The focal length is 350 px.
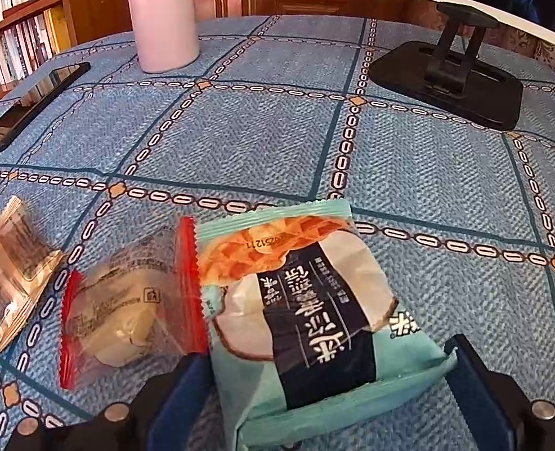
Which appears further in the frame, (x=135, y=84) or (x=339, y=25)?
(x=339, y=25)

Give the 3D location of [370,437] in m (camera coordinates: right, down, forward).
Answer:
(0.029, 0.072, 0.099)

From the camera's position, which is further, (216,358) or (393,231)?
(393,231)

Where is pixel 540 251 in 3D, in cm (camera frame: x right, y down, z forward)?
(13.7, 1.2, 14.3)

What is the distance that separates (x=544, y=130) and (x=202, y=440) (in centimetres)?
32.4

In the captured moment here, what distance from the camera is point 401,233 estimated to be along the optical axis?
0.516ft

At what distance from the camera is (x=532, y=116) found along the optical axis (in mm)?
239

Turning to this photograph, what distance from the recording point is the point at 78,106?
280 mm

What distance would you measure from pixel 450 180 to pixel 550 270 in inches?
3.09

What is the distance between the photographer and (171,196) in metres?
0.184

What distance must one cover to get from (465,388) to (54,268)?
0.593ft

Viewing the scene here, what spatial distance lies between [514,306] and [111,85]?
375 millimetres

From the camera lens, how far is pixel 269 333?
0.100 meters

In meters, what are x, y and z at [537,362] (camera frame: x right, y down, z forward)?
(0.107, 0.057, 0.105)

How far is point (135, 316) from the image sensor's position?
0.341 ft

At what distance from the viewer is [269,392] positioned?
8.8 cm

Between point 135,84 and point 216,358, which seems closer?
point 216,358

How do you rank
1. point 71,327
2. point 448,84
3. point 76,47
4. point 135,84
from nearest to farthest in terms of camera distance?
point 71,327 < point 448,84 < point 135,84 < point 76,47

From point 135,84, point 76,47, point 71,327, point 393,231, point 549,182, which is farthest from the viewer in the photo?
point 76,47

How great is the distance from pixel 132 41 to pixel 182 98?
0.247m

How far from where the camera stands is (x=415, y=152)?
0.657ft

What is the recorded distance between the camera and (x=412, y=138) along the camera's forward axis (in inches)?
8.26

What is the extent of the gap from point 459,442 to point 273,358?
0.246ft
